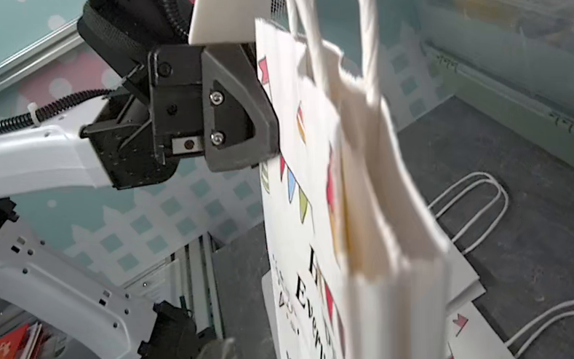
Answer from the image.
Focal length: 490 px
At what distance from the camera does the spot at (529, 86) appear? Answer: The spot at (529, 86) sits about 61.6 centimeters away.
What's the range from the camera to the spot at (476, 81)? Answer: About 71.9 centimeters from the camera.
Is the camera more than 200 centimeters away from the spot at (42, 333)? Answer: no
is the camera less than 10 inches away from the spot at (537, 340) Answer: no
